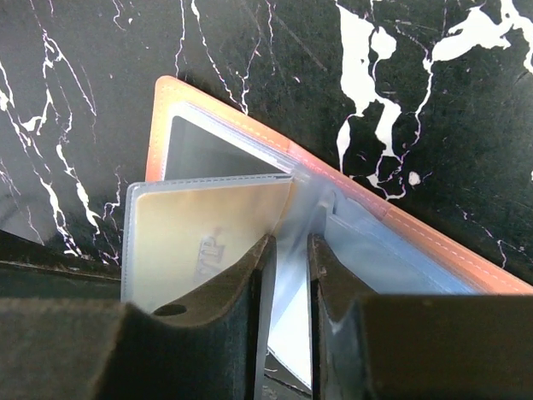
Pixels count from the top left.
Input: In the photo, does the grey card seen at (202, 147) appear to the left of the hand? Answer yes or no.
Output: yes
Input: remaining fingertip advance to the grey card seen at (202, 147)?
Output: approximately 3.0 cm
